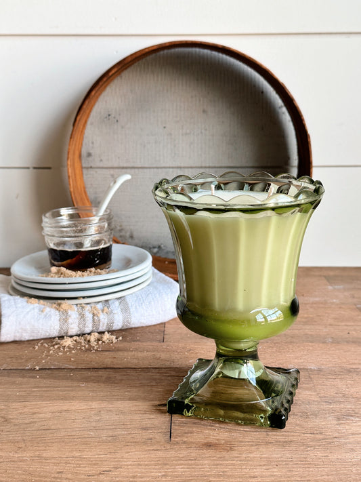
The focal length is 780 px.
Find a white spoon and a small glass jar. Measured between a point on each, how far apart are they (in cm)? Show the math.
White spoon: pixel (107, 201), depth ≈ 78.8 cm
Small glass jar: pixel (78, 238), depth ≈ 75.6 cm
Offset in the image plane ≈ 4.5 cm
Depth offset = 78.8 - 75.6 = 3.2 cm
Total distance = √(offset in the image plane² + depth offset²) = √(4.5² + 3.2²) = 5.5 cm
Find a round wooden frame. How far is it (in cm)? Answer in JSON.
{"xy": [141, 54], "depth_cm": 81.6}
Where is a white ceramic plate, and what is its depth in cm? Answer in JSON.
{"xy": [87, 297], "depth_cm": 72.0}
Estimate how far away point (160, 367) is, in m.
0.641
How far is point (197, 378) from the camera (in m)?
0.606
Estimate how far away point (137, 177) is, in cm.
86.8
